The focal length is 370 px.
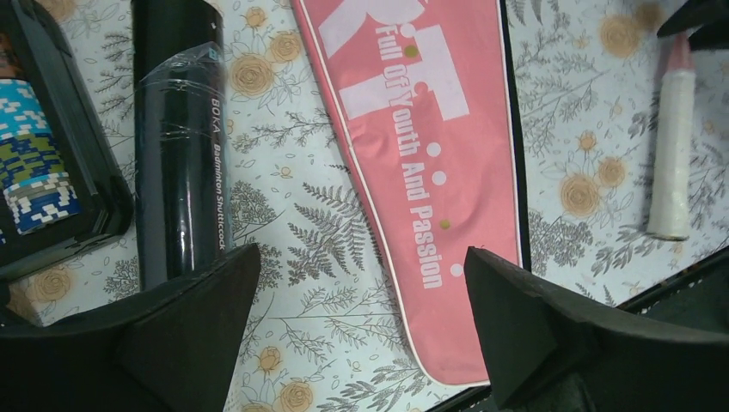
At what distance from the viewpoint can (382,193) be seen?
0.31m

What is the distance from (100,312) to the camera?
0.08 meters

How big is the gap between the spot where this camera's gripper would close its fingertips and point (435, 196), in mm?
172

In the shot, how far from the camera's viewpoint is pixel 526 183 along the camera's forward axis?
31.9 centimetres

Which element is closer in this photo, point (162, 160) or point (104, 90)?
point (162, 160)

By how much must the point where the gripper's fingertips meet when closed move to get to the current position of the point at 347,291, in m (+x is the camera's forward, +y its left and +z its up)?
(0.172, 0.014, -0.052)

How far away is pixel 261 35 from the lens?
335 mm

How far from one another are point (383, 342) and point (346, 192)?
135mm

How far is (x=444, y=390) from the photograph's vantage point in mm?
321

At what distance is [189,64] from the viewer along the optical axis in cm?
26.7

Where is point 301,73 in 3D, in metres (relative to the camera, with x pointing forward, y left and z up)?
(0.335, 0.059, 0.124)

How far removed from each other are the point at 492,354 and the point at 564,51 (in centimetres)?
35.4

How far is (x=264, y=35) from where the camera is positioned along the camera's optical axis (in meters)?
0.34

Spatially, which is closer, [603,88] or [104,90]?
[104,90]

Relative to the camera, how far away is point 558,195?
0.35m

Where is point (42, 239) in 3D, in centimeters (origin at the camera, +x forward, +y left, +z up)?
(24.8, 22.0, -2.0)

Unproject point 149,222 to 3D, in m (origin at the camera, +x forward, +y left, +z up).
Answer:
(0.254, 0.150, -0.009)

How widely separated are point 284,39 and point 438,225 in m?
0.22

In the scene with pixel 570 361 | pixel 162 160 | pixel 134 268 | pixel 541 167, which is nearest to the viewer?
pixel 570 361

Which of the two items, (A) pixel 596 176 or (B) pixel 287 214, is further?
(A) pixel 596 176

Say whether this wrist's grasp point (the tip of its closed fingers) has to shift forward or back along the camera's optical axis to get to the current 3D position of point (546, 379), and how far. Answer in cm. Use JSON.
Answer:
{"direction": "back", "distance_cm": 6.6}

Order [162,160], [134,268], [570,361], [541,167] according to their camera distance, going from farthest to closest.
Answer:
1. [541,167]
2. [134,268]
3. [162,160]
4. [570,361]

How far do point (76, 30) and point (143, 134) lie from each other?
154 mm

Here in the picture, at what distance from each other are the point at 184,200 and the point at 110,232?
0.223ft

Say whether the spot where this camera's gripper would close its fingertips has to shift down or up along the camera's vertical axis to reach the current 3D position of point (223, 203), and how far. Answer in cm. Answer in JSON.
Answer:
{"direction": "up", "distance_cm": 2.3}

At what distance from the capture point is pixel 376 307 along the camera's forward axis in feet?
1.06

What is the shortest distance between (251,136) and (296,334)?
176 mm
